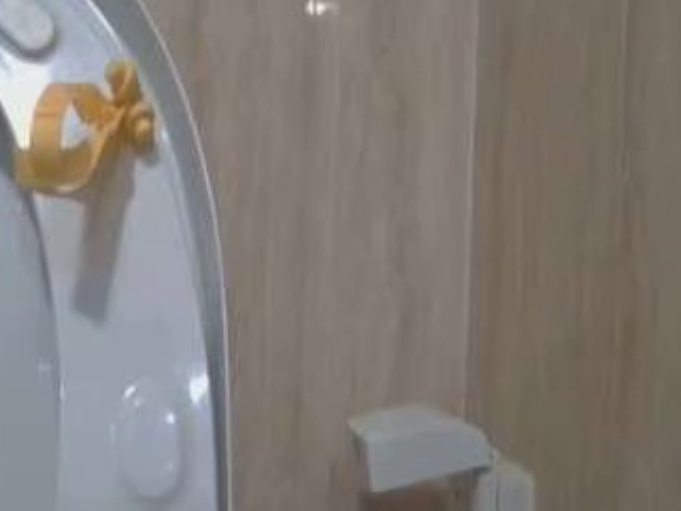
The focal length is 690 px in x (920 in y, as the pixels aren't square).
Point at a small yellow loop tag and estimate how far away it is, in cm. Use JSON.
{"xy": [115, 118], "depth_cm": 37.3}
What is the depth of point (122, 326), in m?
0.364
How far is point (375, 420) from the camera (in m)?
0.656
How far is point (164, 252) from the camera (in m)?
0.379
